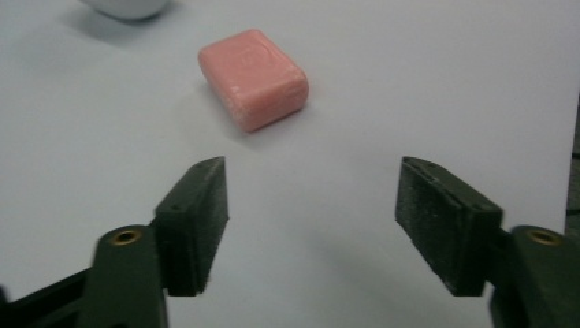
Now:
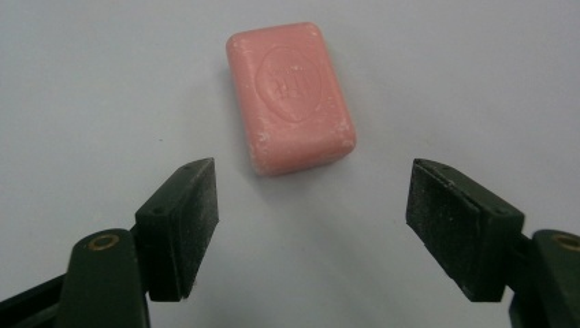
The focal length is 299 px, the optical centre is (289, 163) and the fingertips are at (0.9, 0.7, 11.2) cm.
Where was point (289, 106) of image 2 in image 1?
[250, 70]
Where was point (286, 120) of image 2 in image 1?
[250, 78]
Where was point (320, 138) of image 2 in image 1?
[278, 80]
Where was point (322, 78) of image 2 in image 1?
[269, 50]
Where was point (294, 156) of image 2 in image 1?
[262, 95]
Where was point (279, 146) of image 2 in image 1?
[249, 91]
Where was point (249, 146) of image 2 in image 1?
[228, 103]
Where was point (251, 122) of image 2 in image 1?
[224, 86]
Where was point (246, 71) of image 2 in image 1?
[215, 62]
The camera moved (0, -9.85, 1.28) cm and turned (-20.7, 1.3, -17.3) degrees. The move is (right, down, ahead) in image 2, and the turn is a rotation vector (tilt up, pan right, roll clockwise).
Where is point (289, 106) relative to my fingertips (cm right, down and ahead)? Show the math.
Match in image 1: (250, 70)
Lens distortion: small
Corrected for the turn = (250, 70) rotated by (20.7, -1.3, 17.3) degrees = (289, -80)
Disparity in y = -80 − 106 = -186 px
Pixels from centre = -80 − 163 = -243 px
Depth = (focal length × move down − pixels from centre × move ahead) ÷ disparity = (299 × (-9.85) − (-243) × 1.28) ÷ (-186) = (-2945.15 − (-311.04)) ÷ (-186) = -2634.11 ÷ (-186) = 14.2 cm
Right of the camera = (x − centre x) × depth ÷ focal length = (289 − 289) × 14.2 ÷ 299 = 0.0 cm
Down from the camera = (y − centre y) × depth ÷ focal length = (106 − 163) × 14.2 ÷ 299 = -2.7 cm
From the fingertips = (right, down, depth) − fingertips = (0.0, -2.7, 14.2) − (0.9, 0.7, 11.2) = (-0.9, -3.4, 3.0) cm
Between the fingers? no
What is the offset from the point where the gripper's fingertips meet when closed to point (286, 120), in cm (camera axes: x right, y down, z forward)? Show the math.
Match in image 1: (250, 78)
Lens distortion: small
Corrected for the turn = (250, 78) rotated by (20.7, -1.3, 17.3) degrees = (286, -69)
Disparity in y = -69 − 120 = -189 px
Pixels from centre = -69 − 163 = -232 px
Depth = (focal length × move down − pixels from centre × move ahead) ÷ disparity = (299 × (-9.85) − (-232) × 1.28) ÷ (-189) = (-2945.15 − (-296.96)) ÷ (-189) = -2648.19 ÷ (-189) = 14.0 cm
Right of the camera = (x − centre x) × depth ÷ focal length = (286 − 289) × 14.0 ÷ 299 = -0.1 cm
Down from the camera = (y − centre y) × depth ÷ focal length = (120 − 163) × 14.0 ÷ 299 = -2.0 cm
From the fingertips = (right, down, depth) − fingertips = (-0.1, -2.0, 14.0) − (0.9, 0.7, 11.2) = (-1.0, -2.7, 2.8) cm
Between the fingers? no
